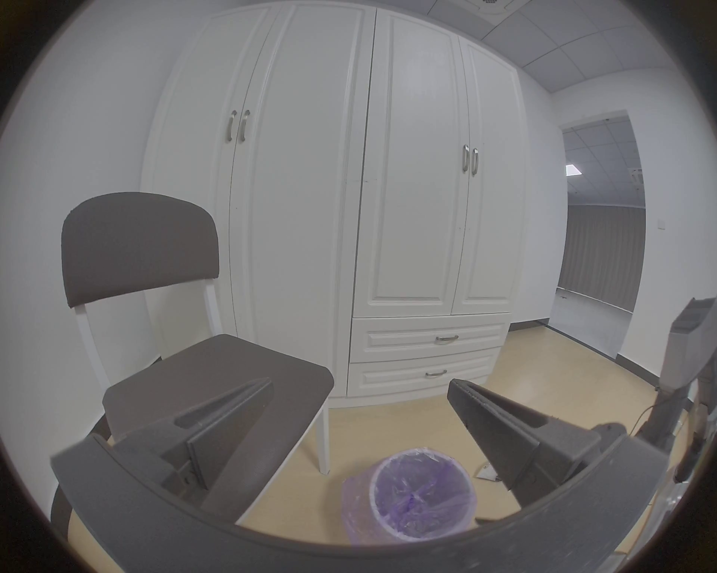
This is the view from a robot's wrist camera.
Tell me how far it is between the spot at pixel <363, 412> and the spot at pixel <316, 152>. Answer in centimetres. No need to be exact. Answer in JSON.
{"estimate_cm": 100}
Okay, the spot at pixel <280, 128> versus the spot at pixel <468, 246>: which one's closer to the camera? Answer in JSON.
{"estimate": "spot at pixel <280, 128>"}
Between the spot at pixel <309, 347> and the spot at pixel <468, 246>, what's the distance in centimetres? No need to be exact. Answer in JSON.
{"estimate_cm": 70}
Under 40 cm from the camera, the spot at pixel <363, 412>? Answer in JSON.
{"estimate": false}
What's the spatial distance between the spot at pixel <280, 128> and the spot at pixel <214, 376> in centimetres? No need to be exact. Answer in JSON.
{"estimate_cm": 68}
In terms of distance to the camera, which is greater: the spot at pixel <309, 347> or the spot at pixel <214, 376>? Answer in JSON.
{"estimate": "spot at pixel <309, 347>"}
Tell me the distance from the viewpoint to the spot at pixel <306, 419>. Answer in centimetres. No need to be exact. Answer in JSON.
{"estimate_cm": 26}
